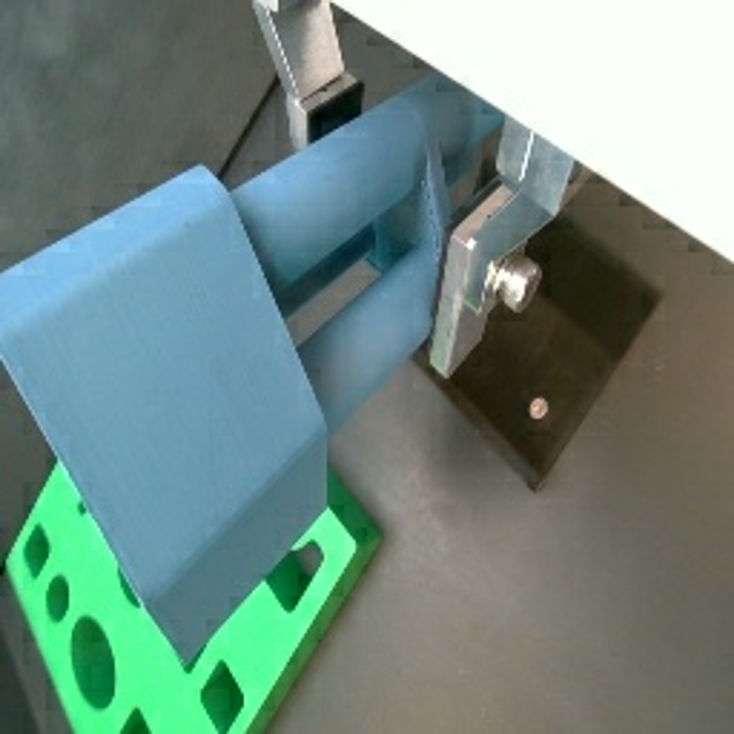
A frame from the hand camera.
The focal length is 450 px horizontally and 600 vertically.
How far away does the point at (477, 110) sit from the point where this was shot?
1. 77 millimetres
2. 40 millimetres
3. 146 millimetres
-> 3.
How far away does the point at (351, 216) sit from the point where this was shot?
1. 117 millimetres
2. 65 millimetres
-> 1.
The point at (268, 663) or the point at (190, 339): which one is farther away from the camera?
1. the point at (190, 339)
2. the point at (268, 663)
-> 2.
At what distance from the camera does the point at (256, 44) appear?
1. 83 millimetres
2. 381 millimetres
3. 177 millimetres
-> 2.
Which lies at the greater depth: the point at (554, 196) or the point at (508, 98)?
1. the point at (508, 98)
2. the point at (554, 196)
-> 2.
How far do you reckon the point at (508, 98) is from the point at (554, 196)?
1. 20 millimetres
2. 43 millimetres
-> 2.
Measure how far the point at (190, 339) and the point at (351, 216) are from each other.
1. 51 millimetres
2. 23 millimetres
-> 1.
